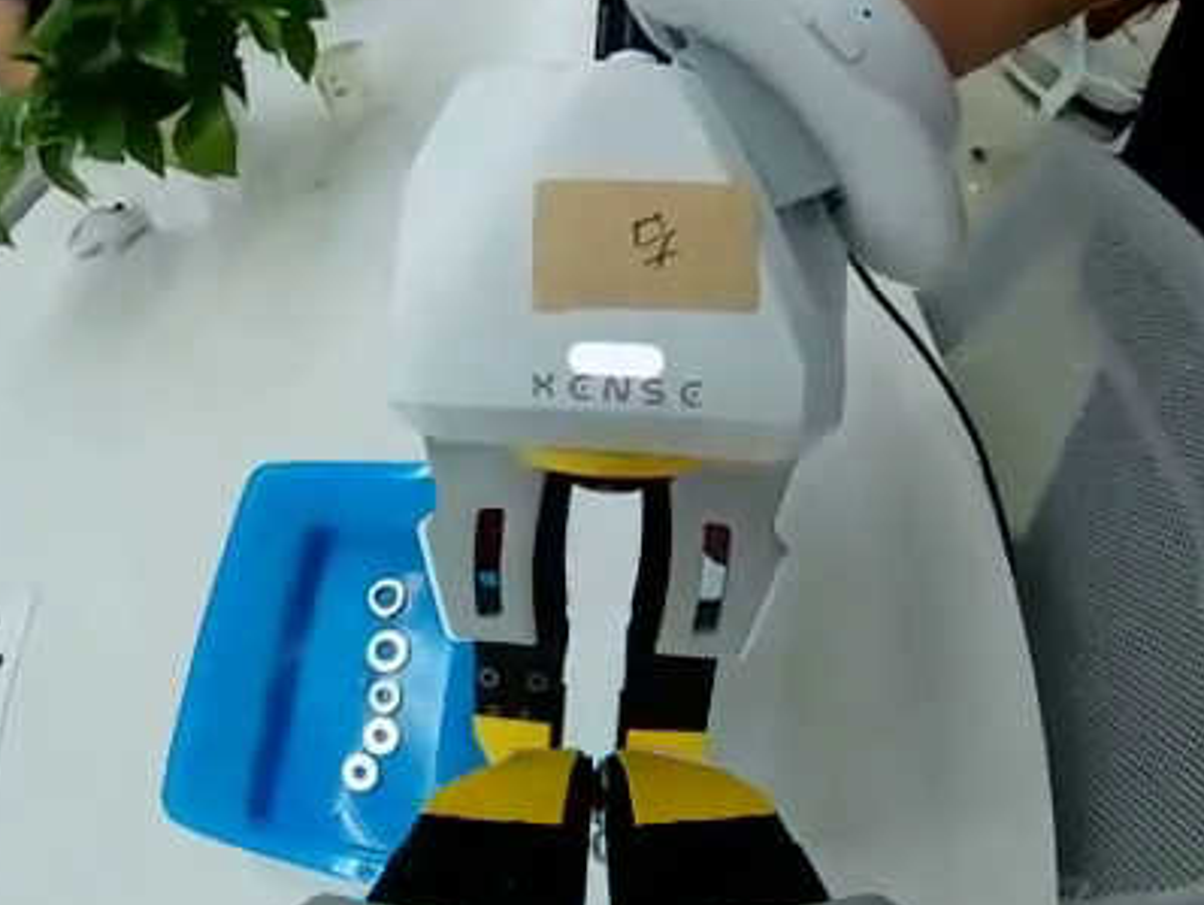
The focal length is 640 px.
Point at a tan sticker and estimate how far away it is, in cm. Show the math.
Pixel: (618, 246)
Edge pixels: (533, 245), (754, 245)
Apparent size = 754 - 533 = 221 px
Actual size ≈ 2.5 cm
Distance from the camera = focal length × actual size / apparent size = 640 × 2.5 / 221 = 7.2 cm
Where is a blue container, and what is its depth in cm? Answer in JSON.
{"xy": [273, 715], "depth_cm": 24.9}
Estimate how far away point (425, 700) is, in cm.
25.5
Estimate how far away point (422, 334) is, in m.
0.073
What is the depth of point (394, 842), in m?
0.218
